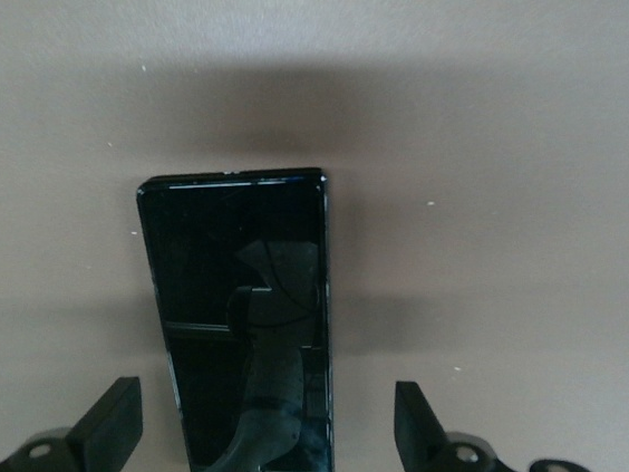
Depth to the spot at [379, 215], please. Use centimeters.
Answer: 17.6 centimeters
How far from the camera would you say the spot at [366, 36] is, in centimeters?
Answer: 14.9 centimeters
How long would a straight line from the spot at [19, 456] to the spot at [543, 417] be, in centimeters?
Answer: 22.8 centimeters
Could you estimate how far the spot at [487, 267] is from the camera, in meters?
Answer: 0.188 meters
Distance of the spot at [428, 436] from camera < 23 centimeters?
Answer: Yes
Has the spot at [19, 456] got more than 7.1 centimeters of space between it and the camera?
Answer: Yes
